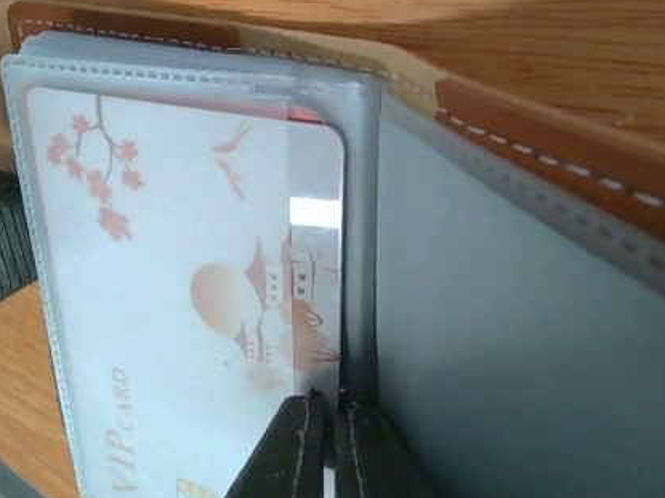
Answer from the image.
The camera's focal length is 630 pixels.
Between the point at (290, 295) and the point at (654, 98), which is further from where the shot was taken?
In terms of distance to the camera, between the point at (654, 98) and the point at (290, 295) the larger belongs to the point at (290, 295).
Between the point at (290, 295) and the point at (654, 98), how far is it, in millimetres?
Straight-line distance, the point at (654, 98) to the point at (290, 295): 52 mm.
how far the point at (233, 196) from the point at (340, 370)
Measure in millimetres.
As the crow flies, the point at (233, 196) to the point at (340, 370) is 29 mm.
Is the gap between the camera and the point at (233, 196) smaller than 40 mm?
No
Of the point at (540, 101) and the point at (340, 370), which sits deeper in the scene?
Of the point at (540, 101) and the point at (340, 370), the more remote from the camera is the point at (340, 370).
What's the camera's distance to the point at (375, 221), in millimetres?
From the lens, the point at (375, 221) is about 81 mm away.
